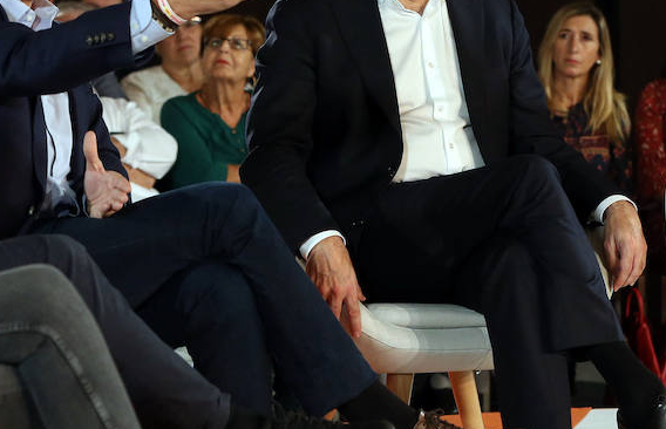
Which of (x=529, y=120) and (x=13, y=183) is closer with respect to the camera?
(x=13, y=183)

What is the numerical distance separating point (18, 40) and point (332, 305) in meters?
1.04

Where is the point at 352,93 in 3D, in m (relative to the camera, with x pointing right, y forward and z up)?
(0.04, 6.51, 0.24)

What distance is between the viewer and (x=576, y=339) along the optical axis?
5821mm

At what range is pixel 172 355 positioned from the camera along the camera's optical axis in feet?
14.3

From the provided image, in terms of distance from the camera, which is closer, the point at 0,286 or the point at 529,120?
the point at 0,286

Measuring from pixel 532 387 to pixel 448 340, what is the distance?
0.32 m

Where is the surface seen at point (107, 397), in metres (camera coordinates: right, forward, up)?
(-0.26, 3.78, -0.21)

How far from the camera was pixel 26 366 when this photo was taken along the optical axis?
380cm

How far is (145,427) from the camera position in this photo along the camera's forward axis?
4.40m

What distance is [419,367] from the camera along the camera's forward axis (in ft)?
20.1

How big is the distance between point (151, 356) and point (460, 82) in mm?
2454

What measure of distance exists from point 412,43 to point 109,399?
9.76 ft

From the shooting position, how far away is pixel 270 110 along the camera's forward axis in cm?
644

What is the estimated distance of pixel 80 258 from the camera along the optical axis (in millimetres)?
4292

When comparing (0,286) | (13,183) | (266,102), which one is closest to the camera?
(0,286)

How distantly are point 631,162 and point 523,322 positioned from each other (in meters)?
5.28

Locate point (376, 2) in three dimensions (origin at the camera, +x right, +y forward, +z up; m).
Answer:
(0.09, 6.66, 0.43)

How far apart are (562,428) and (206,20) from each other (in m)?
5.57

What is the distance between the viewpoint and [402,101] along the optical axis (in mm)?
6623

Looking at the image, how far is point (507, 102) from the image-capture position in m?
6.73

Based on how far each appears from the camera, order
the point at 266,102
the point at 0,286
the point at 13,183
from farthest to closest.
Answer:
the point at 266,102 → the point at 13,183 → the point at 0,286
